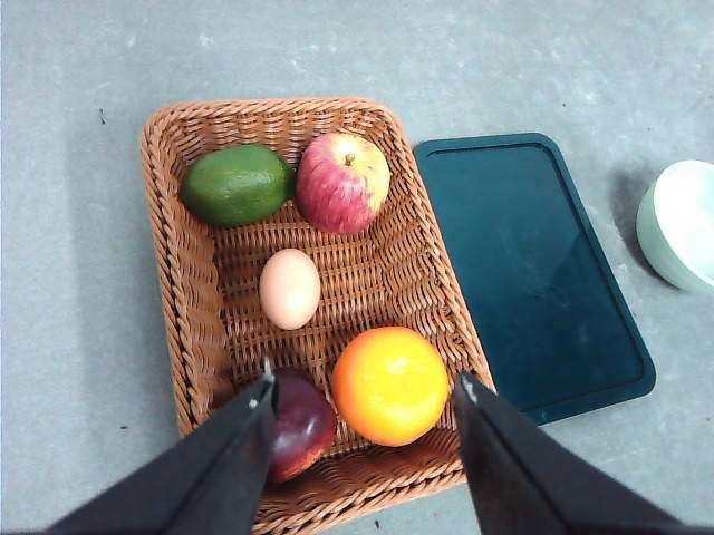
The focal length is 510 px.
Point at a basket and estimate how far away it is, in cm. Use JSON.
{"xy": [387, 273], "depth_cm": 41.0}
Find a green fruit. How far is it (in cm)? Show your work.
Position in the image: (237, 184)
Opposite edges: (182, 201), (292, 169)
Apparent span = √((292 - 182)² + (201 - 169)²) = 115 px
Real span ≈ 8.3 cm
Distance = focal length × real span / apparent span = 510 × 8.3 / 115 = 36.8 cm
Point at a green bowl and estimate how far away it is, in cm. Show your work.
Position in the image: (675, 214)
Opposite edges: (675, 163), (675, 284)
Apparent span = 284 - 163 = 121 px
Real span ≈ 12.3 cm
Distance = focal length × real span / apparent span = 510 × 12.3 / 121 = 51.8 cm
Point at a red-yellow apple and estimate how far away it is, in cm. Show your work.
Position in the image: (343, 173)
Opposite edges: (336, 232), (350, 133)
Apparent span = √((350 - 336)² + (232 - 133)²) = 100 px
Real span ≈ 7.5 cm
Distance = focal length × real span / apparent span = 510 × 7.5 / 100 = 38.2 cm
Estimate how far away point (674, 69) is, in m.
0.644
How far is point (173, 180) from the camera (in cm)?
36.1
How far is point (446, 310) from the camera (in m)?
0.365
